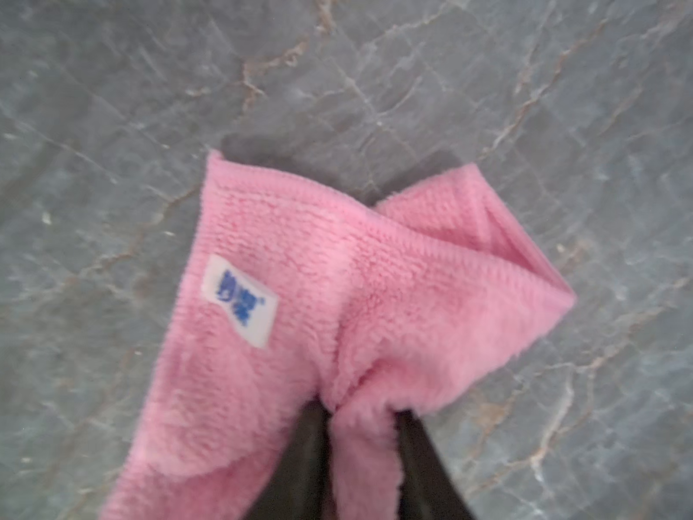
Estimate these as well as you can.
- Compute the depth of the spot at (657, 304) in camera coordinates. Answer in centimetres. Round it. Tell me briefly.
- Depth: 11 cm.
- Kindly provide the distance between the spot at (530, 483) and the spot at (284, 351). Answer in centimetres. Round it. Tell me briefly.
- About 11 cm apart.
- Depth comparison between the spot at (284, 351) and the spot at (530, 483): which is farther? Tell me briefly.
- The spot at (530, 483) is further.
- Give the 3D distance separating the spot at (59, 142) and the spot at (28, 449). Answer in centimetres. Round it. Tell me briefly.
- I get 10 cm.
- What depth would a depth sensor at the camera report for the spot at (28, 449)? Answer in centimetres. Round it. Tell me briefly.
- Somewhere near 10 cm.
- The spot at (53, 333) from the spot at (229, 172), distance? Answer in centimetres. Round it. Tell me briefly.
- They're about 8 cm apart.
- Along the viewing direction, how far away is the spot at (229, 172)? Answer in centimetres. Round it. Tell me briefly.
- The spot at (229, 172) sits about 9 cm away.
